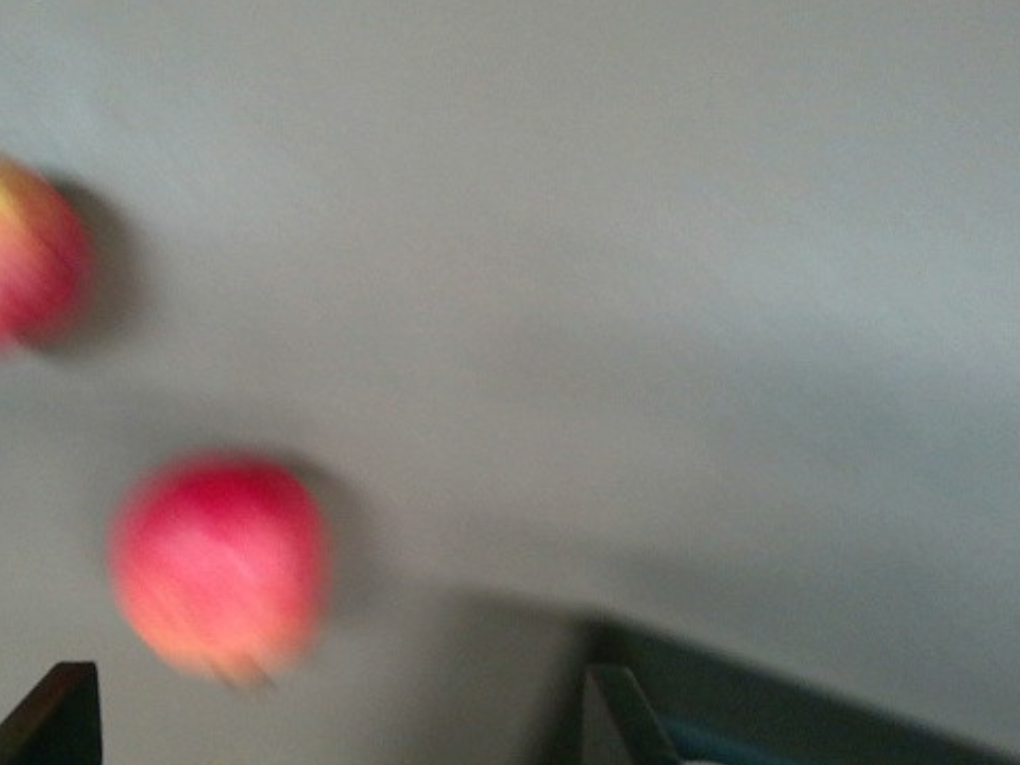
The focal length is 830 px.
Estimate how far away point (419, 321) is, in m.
0.331
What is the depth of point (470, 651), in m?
0.353
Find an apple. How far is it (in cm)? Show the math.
Position in the image: (219, 564)
Edges: (217, 455), (217, 676)
Size in pixels = 676 - 455 = 221 px
Actual size: about 8.1 cm
Depth = focal length * actual size / size in pixels = 830 * 8.1 / 221 = 30.4 cm
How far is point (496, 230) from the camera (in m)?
0.323
